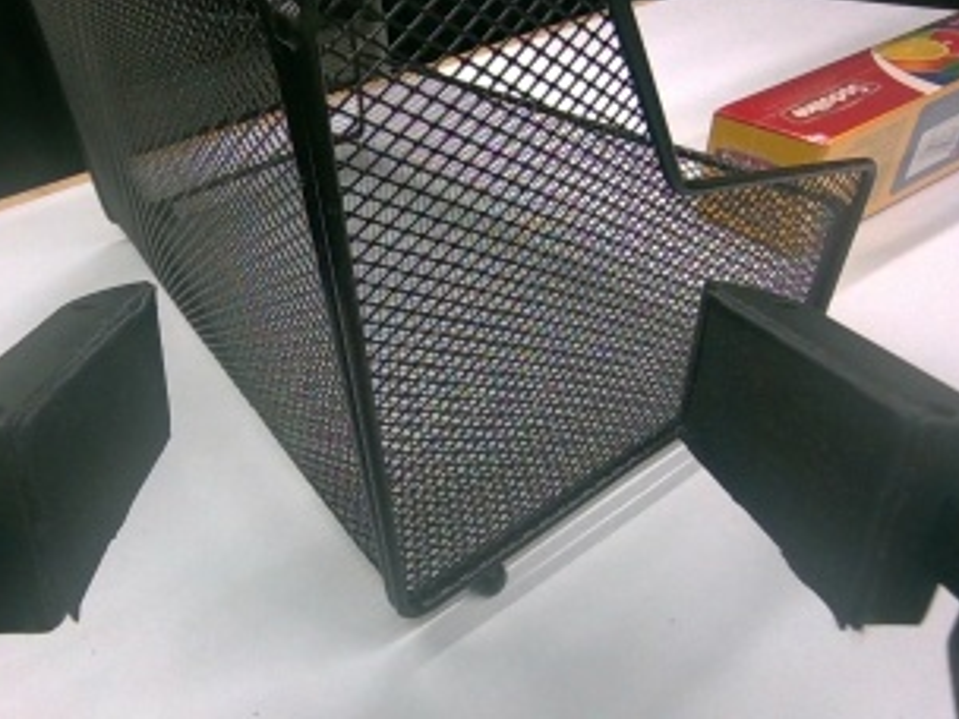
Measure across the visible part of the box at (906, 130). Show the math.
True span ~ 6.6 cm
Edges: (874, 49), (926, 181)
Span in pixels = sqrt((926 - 874)**2 + (181 - 49)**2) = 142 px
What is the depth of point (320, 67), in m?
0.095
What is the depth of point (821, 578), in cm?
8.0
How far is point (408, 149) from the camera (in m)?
0.111
